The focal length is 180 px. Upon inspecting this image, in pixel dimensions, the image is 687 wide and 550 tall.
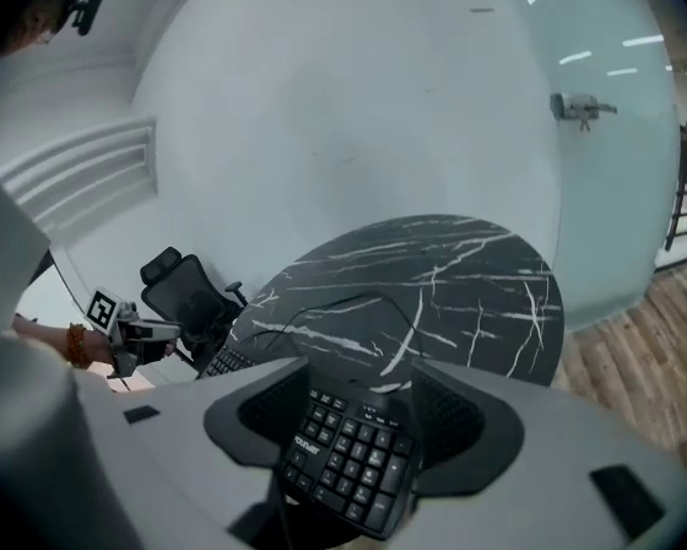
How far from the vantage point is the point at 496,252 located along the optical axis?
1.054 ft

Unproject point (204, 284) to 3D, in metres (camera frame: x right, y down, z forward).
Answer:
(-1.095, 0.076, 1.277)

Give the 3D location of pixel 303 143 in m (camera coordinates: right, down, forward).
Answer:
(-0.172, -0.549, 0.668)

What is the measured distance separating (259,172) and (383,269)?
801mm

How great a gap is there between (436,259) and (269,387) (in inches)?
16.06

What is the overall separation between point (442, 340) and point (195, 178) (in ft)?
5.00

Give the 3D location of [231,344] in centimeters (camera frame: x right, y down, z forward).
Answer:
(-29.8, 18.4, 43.8)

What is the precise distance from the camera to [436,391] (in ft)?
0.26

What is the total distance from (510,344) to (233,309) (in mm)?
1603

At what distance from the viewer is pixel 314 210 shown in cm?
83.2

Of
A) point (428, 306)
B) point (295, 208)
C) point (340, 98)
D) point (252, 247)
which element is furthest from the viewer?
point (252, 247)

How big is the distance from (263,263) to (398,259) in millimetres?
962

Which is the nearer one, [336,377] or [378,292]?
[336,377]

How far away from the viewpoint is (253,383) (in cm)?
7.3

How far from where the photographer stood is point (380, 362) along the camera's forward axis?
0.25 metres

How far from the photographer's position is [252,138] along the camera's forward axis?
28.09 inches

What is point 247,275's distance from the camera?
129.8 cm

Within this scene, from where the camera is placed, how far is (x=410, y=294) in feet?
1.10

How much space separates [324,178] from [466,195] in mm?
573

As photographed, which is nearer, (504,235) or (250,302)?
(504,235)

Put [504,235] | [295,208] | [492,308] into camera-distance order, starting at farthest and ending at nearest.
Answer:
[295,208], [504,235], [492,308]

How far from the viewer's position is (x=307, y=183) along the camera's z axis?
768 mm

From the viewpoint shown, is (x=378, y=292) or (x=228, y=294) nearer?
(x=378, y=292)
